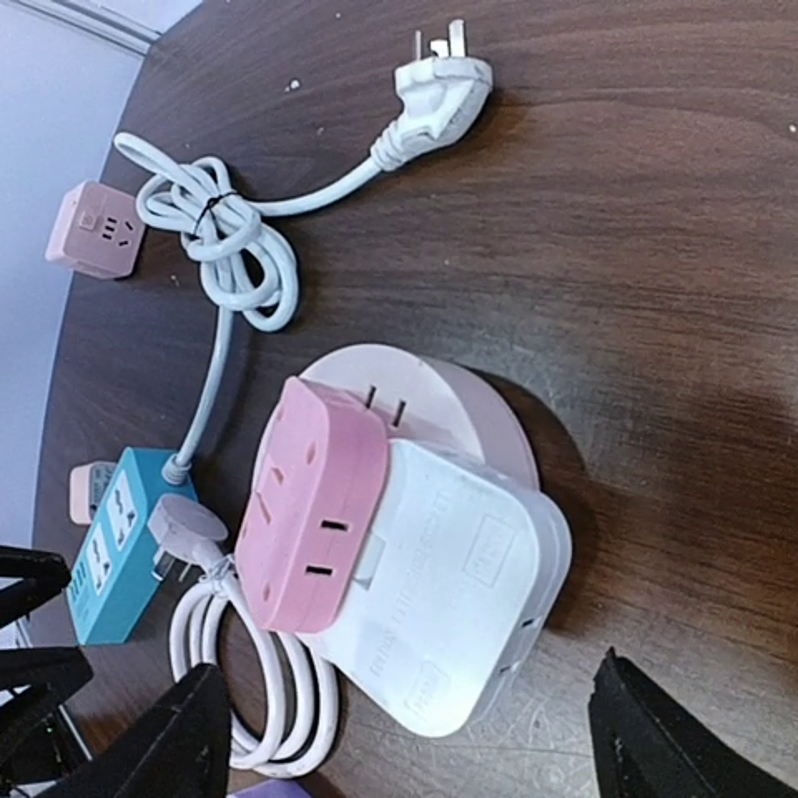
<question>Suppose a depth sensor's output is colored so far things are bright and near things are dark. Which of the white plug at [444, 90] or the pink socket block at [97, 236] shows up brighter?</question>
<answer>The pink socket block</answer>
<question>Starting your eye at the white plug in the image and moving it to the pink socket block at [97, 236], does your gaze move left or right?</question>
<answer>Left</answer>
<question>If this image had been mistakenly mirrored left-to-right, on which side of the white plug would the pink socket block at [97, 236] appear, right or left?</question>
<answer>Right</answer>
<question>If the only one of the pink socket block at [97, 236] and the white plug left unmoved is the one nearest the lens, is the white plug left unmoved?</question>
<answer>Yes</answer>
